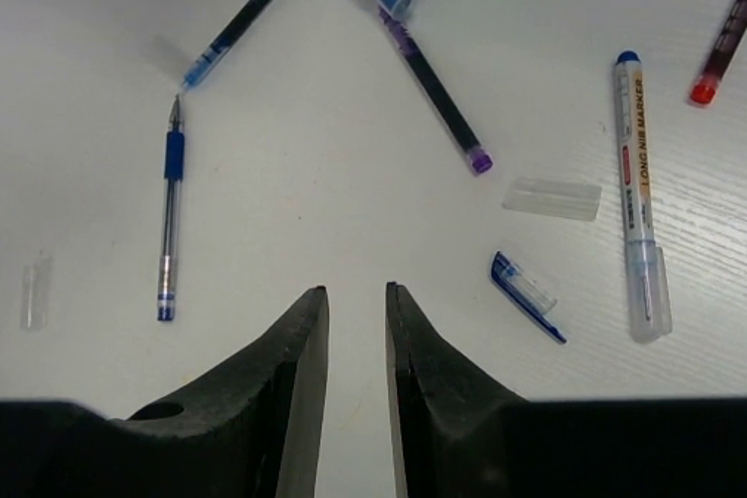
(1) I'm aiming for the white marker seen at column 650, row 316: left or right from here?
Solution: Easy: right.
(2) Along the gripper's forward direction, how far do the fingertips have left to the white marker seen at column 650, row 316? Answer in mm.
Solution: About 49 mm.
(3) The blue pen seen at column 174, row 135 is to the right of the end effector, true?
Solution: no
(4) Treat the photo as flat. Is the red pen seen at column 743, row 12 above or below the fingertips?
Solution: The red pen seen at column 743, row 12 appears above the fingertips in the photo.
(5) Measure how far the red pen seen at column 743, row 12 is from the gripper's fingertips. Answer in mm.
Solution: 238 mm in a straight line.
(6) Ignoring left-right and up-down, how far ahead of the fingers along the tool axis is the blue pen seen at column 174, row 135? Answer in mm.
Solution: About 185 mm, forward only.
